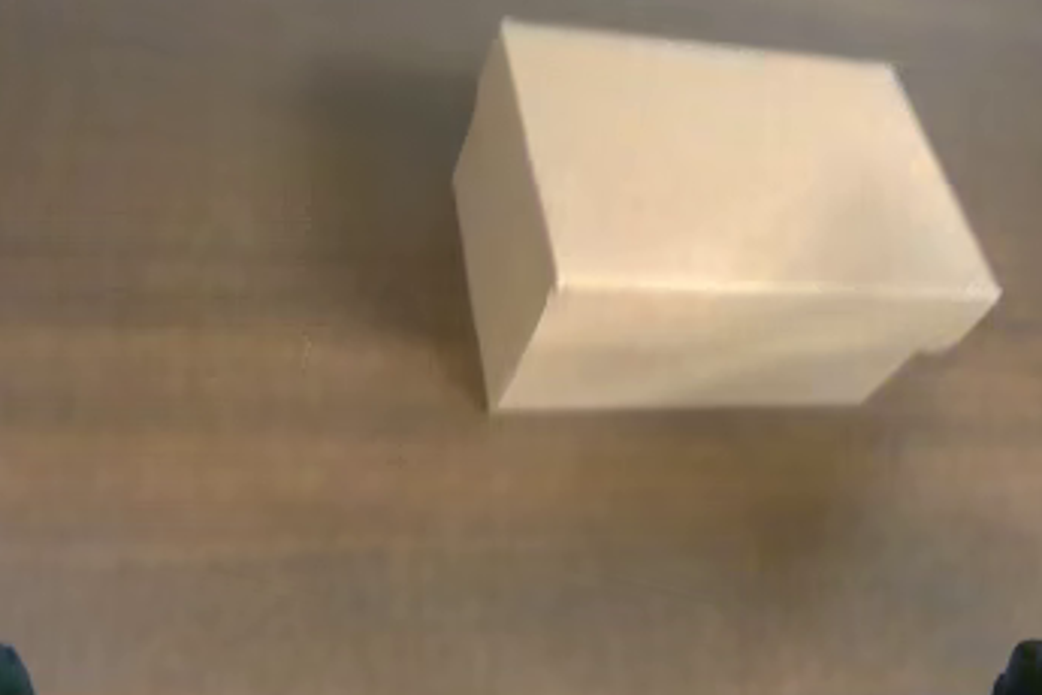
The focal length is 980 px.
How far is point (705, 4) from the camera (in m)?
0.630
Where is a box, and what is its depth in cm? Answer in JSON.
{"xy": [720, 249], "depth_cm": 37.2}
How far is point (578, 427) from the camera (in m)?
0.437
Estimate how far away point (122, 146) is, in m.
0.450
